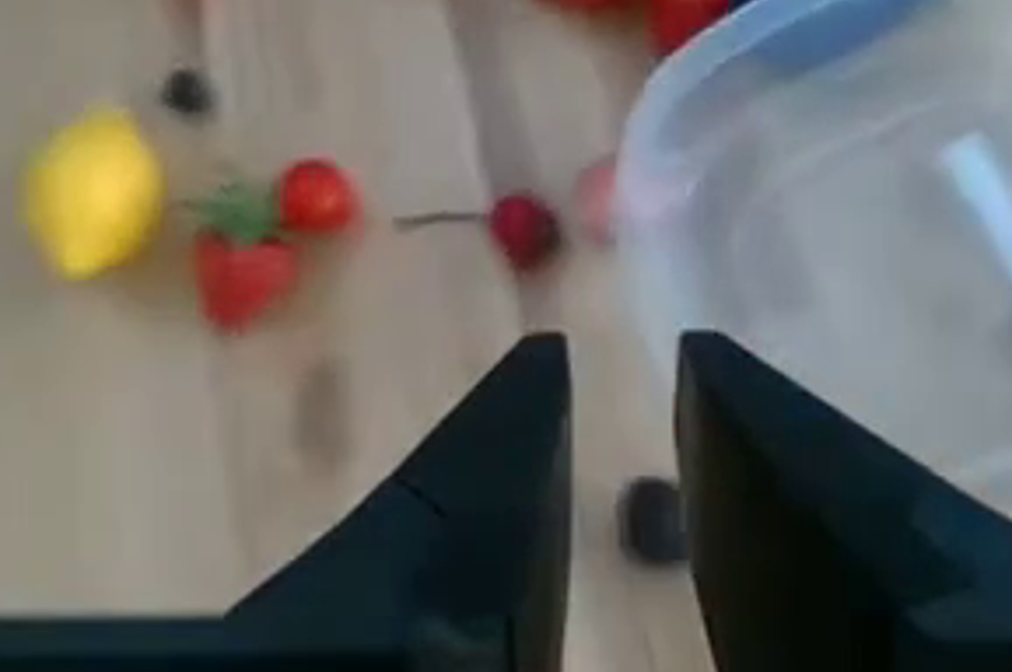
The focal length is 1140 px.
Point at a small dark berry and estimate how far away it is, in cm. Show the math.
Location: (656, 544)
Opposite edges: (645, 477), (656, 564)
Size in the image = sqrt((656 - 645)^2 + (564 - 477)^2) = 88 px
Actual size: about 2.3 cm
Depth = focal length * actual size / size in the image = 1140 * 2.3 / 88 = 29.8 cm
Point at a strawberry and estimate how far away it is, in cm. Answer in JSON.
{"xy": [243, 257], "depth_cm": 34.6}
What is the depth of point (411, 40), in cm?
40.0
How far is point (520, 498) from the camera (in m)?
0.072
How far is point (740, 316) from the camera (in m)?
0.338
